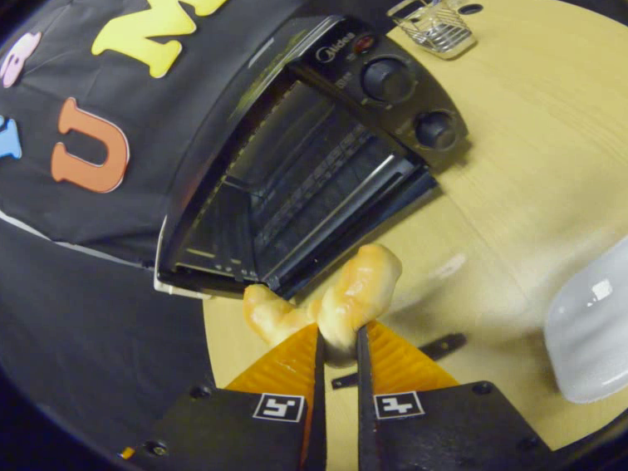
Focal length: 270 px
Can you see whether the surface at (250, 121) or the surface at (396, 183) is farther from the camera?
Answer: The surface at (396, 183)
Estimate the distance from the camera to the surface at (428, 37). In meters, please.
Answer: 0.245 m
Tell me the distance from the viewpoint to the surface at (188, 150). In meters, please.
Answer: 0.653 m
